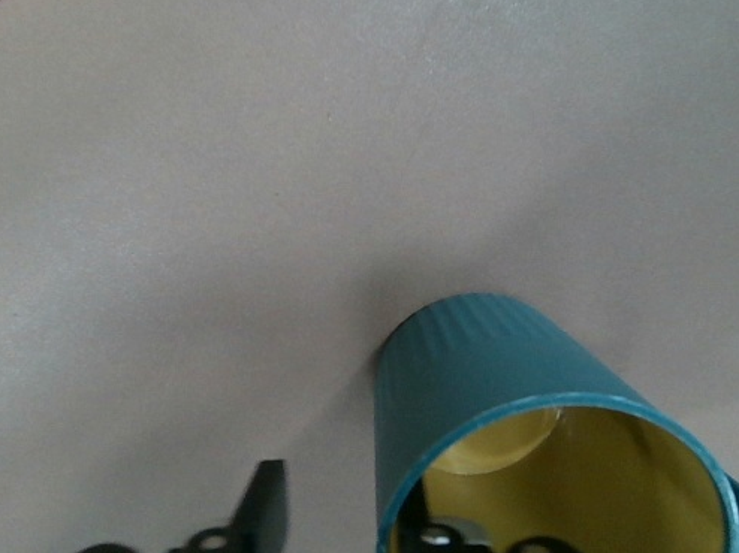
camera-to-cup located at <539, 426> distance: 0.209 m.
